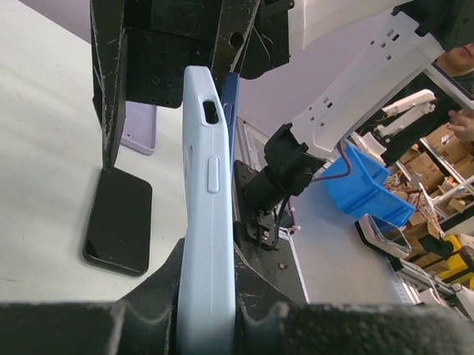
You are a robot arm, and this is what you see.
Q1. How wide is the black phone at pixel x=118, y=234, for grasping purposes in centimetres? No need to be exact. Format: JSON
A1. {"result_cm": 7}

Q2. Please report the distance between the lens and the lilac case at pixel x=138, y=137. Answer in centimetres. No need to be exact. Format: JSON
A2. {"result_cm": 50}

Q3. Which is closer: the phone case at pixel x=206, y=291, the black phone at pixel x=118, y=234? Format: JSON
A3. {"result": "phone case"}

